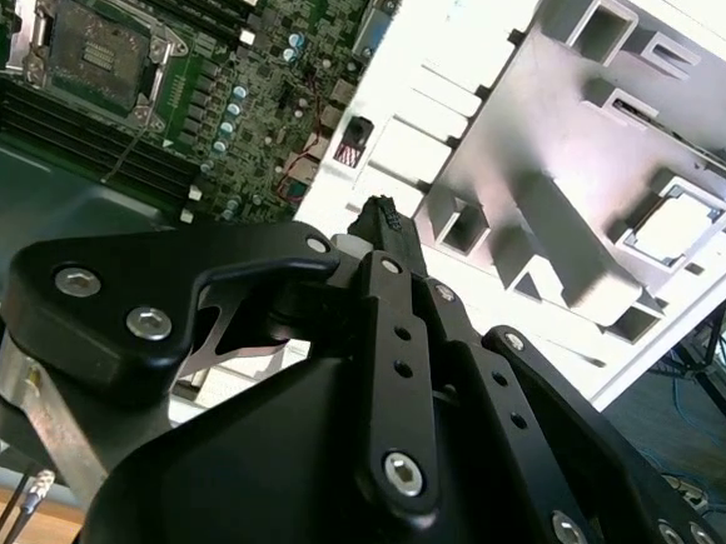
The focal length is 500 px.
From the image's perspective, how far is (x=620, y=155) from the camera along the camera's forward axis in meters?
0.360

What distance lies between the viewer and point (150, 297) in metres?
0.080

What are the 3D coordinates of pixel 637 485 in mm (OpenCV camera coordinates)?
(49, 38, 89)

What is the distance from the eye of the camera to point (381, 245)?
0.142m

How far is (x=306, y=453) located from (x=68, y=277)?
45 mm

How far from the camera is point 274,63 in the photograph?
0.315 m

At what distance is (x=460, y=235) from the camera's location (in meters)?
0.373

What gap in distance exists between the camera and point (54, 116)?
0.332m

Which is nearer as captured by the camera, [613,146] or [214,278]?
[214,278]

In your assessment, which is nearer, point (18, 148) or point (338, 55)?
point (338, 55)

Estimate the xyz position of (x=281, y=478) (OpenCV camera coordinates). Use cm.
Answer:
(-1.1, 2.7, 6.5)

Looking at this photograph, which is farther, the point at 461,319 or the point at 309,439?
the point at 461,319

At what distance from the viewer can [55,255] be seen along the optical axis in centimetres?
7.8

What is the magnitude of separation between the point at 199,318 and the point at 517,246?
0.325 m

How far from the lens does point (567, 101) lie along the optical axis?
34.1 centimetres

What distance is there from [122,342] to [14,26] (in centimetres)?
33.3

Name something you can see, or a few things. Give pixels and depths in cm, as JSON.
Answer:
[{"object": "socket", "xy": [94, 49], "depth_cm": 30.9}, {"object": "tray", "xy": [513, 155], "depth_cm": 36.2}, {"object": "cpu", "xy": [676, 229], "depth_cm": 37.4}]

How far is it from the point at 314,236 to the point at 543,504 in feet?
0.245
